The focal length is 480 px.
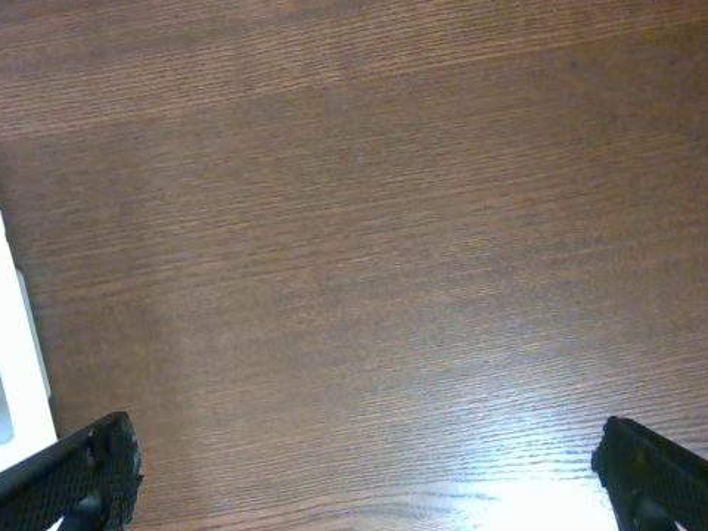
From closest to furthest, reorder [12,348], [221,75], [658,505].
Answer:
[658,505], [12,348], [221,75]

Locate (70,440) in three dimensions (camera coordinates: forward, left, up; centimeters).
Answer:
(7.9, 4.7, -2.9)

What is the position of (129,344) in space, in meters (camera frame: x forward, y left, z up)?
(0.293, 0.136, -0.048)

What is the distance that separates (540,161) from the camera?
29.2 centimetres

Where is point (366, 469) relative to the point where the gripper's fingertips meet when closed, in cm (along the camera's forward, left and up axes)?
(20.4, -0.5, -9.3)

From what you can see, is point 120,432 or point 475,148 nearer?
point 120,432

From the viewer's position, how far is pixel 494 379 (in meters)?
0.297

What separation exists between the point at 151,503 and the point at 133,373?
0.082 metres

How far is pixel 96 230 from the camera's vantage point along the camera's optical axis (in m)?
0.289

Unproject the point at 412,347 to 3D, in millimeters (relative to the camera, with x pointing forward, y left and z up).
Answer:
(295, -36, -51)

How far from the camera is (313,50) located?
28.6cm

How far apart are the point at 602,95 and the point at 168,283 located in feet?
0.952

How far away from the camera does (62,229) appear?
289 mm

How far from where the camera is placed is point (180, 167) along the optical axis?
0.288 meters

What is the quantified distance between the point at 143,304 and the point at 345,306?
122 millimetres

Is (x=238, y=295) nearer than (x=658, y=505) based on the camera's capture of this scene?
No

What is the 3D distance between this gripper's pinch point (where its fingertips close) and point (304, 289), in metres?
0.202

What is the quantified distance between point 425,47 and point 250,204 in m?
0.142

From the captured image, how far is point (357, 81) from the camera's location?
28.8 centimetres

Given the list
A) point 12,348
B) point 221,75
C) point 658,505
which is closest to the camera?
point 658,505

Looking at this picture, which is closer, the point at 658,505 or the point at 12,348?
the point at 658,505

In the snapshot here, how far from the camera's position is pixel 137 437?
0.295 m

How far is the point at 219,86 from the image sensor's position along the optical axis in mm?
287

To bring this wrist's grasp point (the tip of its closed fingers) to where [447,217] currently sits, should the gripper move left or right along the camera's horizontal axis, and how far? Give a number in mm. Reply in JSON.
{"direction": "right", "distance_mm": 55}

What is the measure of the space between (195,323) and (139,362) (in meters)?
0.041

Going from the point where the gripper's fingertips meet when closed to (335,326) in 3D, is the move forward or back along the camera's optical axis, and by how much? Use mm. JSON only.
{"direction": "forward", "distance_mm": 199}

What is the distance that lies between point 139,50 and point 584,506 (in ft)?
1.295
